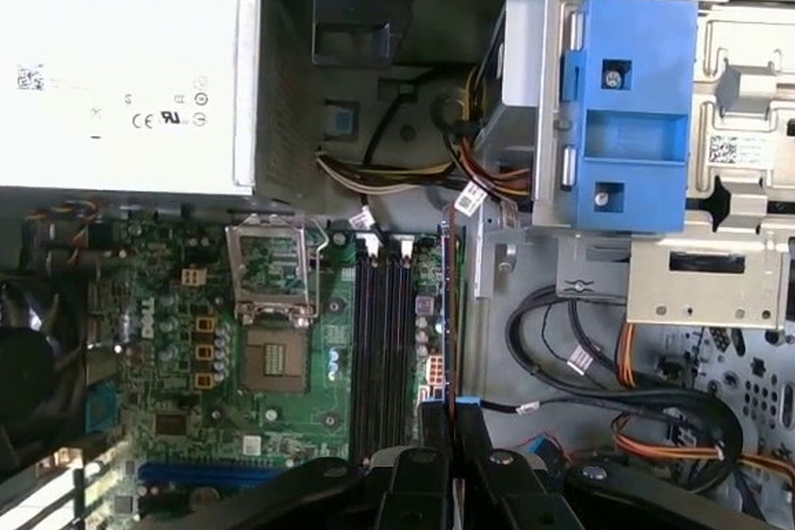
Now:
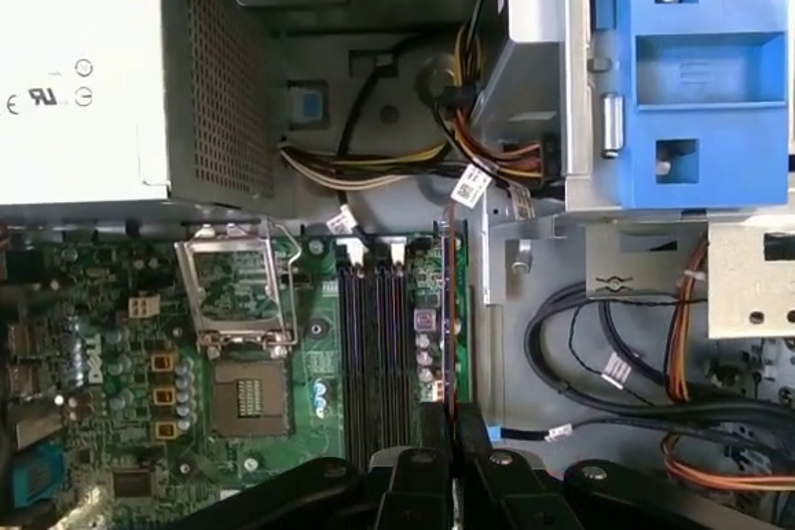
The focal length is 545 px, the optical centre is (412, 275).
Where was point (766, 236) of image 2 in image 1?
[672, 253]
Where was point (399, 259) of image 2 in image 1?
[407, 254]
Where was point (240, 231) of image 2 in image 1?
[281, 221]
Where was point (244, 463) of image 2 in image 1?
[265, 413]
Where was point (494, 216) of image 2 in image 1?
[488, 224]
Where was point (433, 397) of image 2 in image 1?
[427, 371]
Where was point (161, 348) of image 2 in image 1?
[204, 313]
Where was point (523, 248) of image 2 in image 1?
[510, 252]
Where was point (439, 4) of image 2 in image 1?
[455, 51]
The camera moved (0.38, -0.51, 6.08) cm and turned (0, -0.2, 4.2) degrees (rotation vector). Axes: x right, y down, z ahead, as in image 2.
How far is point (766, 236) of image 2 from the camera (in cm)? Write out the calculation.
In image 1: (672, 253)
Lens distortion: small
Corrected for the turn = (672, 253) rotated by (0, 0.2, -4.2) degrees = (672, 234)
Parallax in x = 672 - 766 = -94 px
Pixels from centre = 672 - 412 = 260 px
Depth = (focal length * move right - pixels from centre * move ahead) / parallax = (545 * 0.38 - 260 * 6.08) / (-94) = (207.1 - 1580.8) / (-94) = -1373.7 / (-94) = 14.6 cm
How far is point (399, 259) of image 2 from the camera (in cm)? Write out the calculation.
In image 1: (407, 254)
Lens distortion: small
Corrected for the turn = (407, 254) rotated by (0, 0.2, -4.2) degrees = (407, 254)
Parallax in x = 407 - 399 = 8 px, too small to triangulate
Depth ~ 27.4 cm
